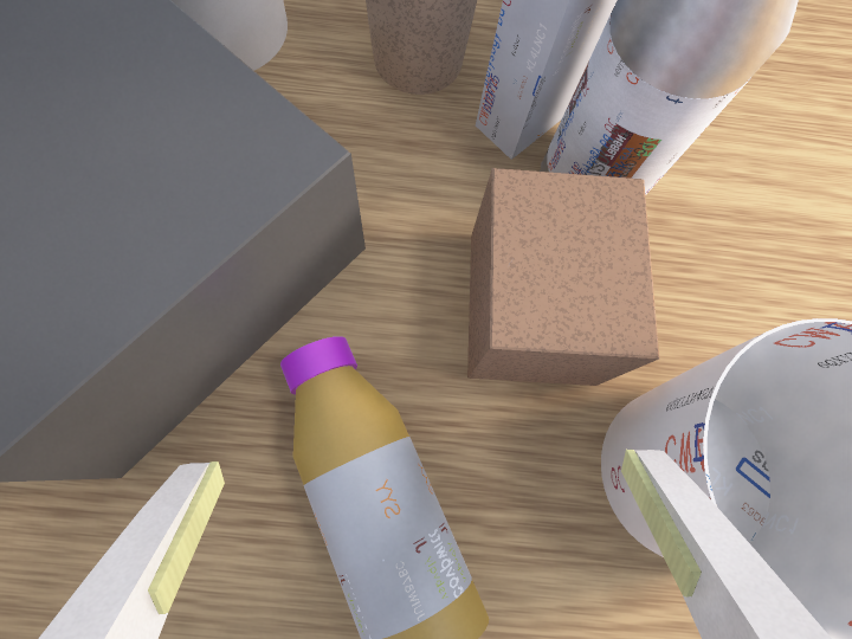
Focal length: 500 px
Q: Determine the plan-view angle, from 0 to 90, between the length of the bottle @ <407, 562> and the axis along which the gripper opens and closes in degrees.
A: 67 degrees
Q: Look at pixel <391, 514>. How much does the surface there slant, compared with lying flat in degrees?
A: 13 degrees
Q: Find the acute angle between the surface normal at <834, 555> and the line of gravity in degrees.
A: 85 degrees
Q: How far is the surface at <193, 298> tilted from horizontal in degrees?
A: 89 degrees
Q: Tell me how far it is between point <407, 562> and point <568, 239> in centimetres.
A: 13.3 centimetres
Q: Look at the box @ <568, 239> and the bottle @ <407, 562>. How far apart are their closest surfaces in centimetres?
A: 3.8 centimetres
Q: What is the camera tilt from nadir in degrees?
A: 17 degrees
